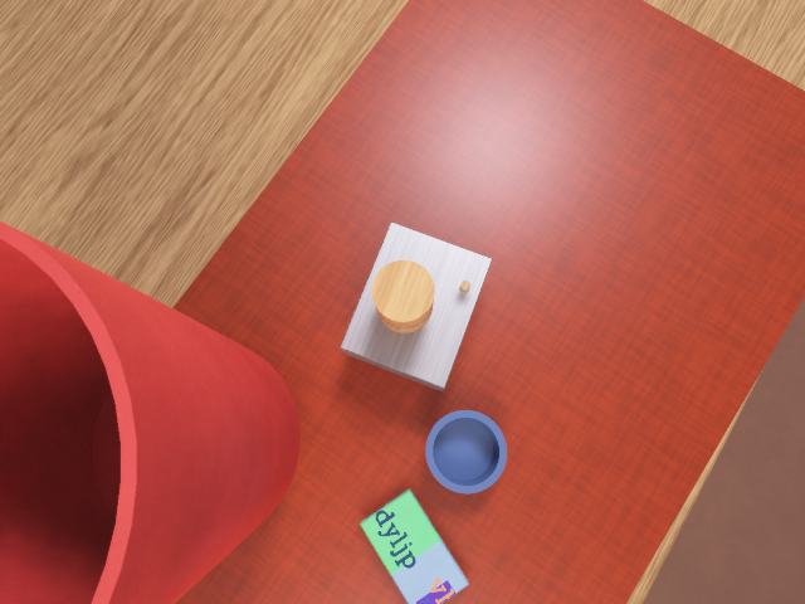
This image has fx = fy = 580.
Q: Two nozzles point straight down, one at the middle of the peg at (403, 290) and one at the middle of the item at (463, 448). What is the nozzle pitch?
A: roughly 81mm
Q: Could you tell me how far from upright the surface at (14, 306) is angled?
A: roughly 2 degrees
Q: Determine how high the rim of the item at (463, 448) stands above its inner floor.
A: roughly 18mm
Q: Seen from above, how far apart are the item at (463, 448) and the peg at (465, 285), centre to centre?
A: roughly 83mm
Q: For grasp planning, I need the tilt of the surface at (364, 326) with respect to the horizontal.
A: roughly 0 degrees
